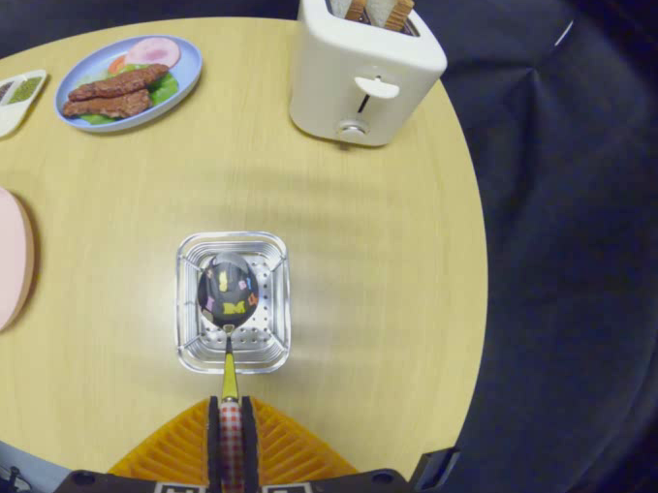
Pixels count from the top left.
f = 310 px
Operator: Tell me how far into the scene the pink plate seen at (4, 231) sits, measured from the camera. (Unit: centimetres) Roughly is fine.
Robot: roughly 22 cm
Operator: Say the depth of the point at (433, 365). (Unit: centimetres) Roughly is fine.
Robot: roughly 32 cm
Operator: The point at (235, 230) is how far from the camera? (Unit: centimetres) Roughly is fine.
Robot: roughly 30 cm
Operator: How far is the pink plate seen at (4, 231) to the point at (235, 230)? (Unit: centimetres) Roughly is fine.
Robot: roughly 30 cm
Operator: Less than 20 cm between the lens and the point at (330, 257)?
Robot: no
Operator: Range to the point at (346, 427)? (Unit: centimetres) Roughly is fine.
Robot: roughly 28 cm
